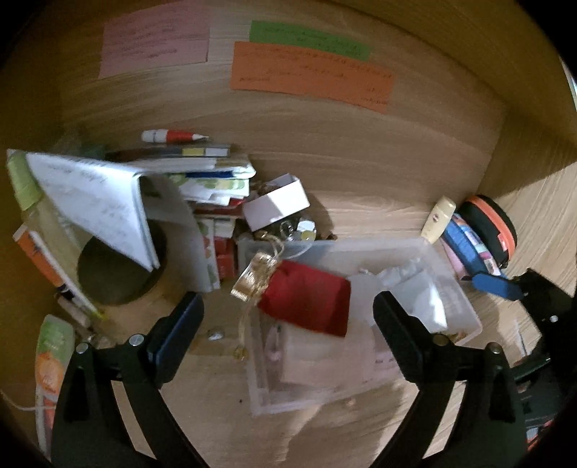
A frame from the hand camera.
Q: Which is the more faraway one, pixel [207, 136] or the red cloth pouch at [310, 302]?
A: pixel [207, 136]
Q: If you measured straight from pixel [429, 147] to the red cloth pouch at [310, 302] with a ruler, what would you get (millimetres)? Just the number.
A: 319
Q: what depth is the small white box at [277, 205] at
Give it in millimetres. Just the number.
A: 241
